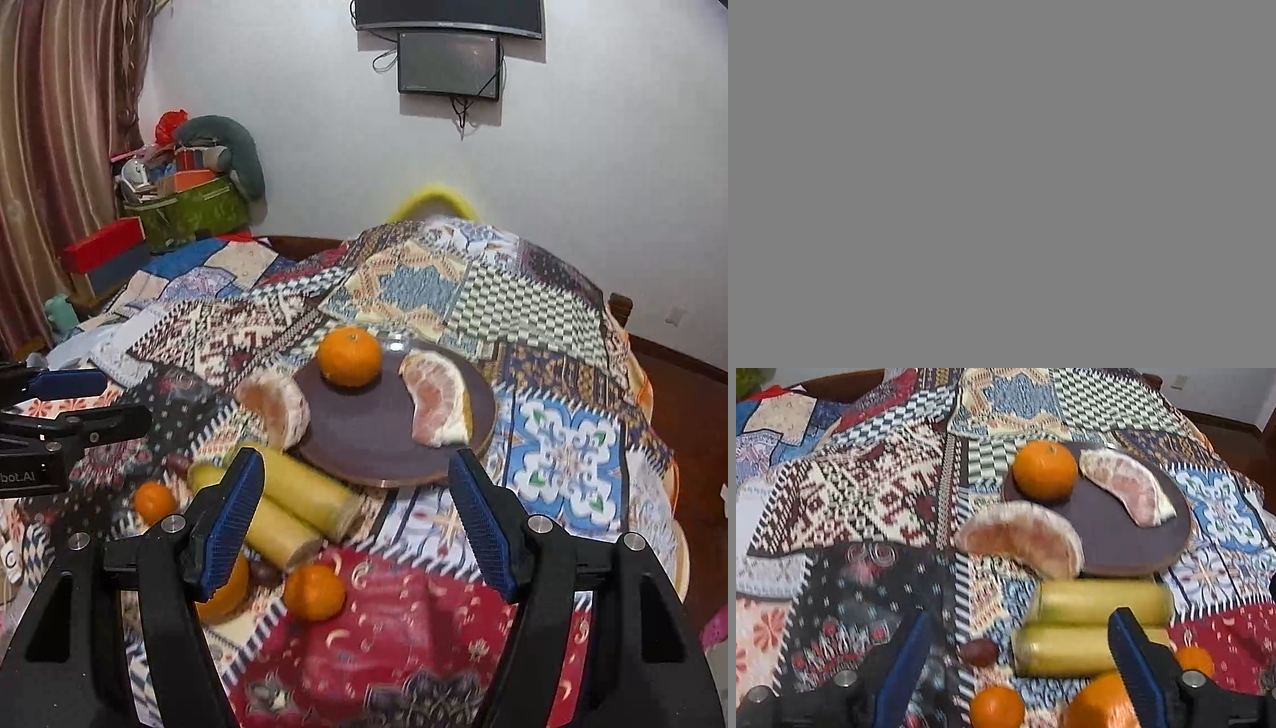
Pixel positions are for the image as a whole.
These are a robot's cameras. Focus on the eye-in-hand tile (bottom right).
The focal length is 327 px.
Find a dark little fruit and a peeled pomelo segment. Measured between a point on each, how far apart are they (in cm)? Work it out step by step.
Dark little fruit: at (978, 650), depth ≈ 19.8 cm
Peeled pomelo segment: at (1126, 489), depth ≈ 32.8 cm
Offset across the image ≈ 18.4 cm
Depth offset = 32.8 - 19.8 = 13.0 cm
Distance = √(offset across the image² + depth offset²) = √(18.4² + 13.0²) = 22.5 cm
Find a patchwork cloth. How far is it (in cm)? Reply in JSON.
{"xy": [849, 486], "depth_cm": 28.5}
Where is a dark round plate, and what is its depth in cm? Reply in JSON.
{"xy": [1126, 541], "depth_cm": 29.6}
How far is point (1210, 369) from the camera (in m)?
1.528
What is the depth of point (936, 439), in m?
0.366
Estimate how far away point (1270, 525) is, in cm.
36.5
